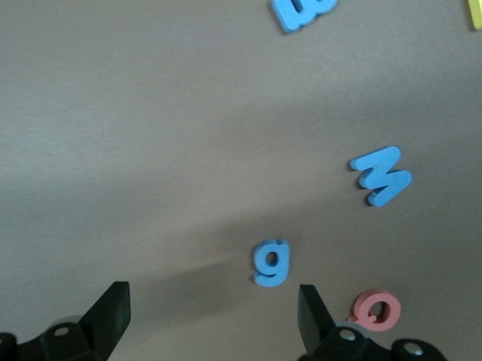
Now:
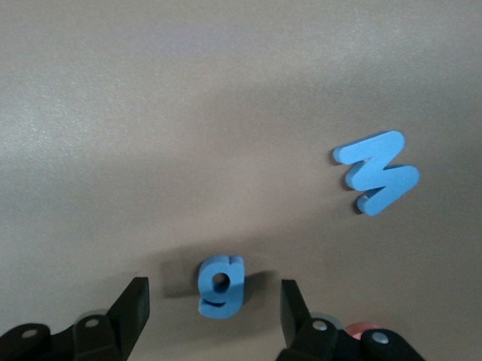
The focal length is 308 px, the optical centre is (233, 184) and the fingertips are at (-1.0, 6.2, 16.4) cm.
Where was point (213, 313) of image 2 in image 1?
[267, 283]
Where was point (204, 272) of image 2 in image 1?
[259, 252]
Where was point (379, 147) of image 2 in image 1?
[383, 158]
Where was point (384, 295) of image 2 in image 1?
[390, 266]
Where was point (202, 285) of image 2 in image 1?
[258, 262]
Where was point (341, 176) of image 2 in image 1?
[356, 179]
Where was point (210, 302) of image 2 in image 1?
[264, 274]
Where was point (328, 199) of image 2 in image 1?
[347, 196]
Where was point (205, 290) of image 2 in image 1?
[260, 265]
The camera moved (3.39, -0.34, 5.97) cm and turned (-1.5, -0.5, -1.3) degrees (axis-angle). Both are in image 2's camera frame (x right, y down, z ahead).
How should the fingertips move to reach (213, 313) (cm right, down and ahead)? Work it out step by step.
Same point in image 1: (267, 283)
Lens distortion: small
Without the rotation = (267, 283) rotated by (1.5, 0.5, 1.3) degrees = (267, 275)
Parallax in x = 267 - 213 = 54 px
Pixels from centre = 267 - 233 = 34 px
Depth = (focal length * move right - pixels from centre * move ahead) / parallax = (308 * 3.39 - 34 * 5.97) / 54 = (1044.12 - 202.98) / 54 = 841.14 / 54 = 15.6 cm
Right of the camera = (x - centre x) * depth / focal length = (213 - 233) * 15.6 / 308 = -1.0 cm
Down from the camera = (y - centre y) * depth / focal length = (313 - 184) * 15.6 / 308 = 6.5 cm
From the fingertips = (right, down, depth) - fingertips = (-1.0, 6.5, 15.6) - (-1.0, 6.2, 16.4) = (0.0, 0.3, -0.8) cm
Is that point where the fingertips would close? yes
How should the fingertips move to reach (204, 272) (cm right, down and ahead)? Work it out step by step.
Same point in image 1: (259, 252)
Lens distortion: small
Without the rotation = (259, 252) rotated by (1.5, 0.5, 1.3) degrees = (260, 244)
Parallax in x = 260 - 204 = 56 px
Pixels from centre = 260 - 233 = 27 px
Depth = (focal length * move right - pixels from centre * move ahead) / parallax = (308 * 3.39 - 27 * 5.97) / 56 = (1044.12 - 161.19) / 56 = 882.93 / 56 = 15.8 cm
Right of the camera = (x - centre x) * depth / focal length = (204 - 233) * 15.8 / 308 = -1.5 cm
Down from the camera = (y - centre y) * depth / focal length = (272 - 184) * 15.8 / 308 = 4.5 cm
From the fingertips = (right, down, depth) - fingertips = (-1.5, 4.5, 15.8) - (-1.0, 6.2, 16.4) = (-0.5, -1.7, -0.6) cm
Is that point where the fingertips would close? maybe
